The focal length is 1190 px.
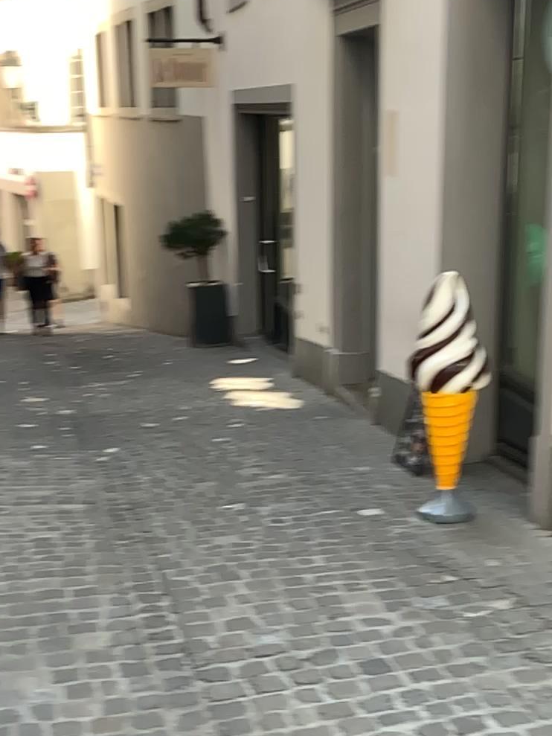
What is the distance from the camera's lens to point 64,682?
3125 mm

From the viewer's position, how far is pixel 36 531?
457cm

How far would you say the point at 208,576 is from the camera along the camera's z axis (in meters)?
3.98

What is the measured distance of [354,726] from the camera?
281 cm

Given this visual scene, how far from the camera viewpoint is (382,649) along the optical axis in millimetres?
3260

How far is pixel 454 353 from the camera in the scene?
15.4 feet

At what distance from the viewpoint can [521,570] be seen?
385 cm

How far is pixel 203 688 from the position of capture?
3.08 metres
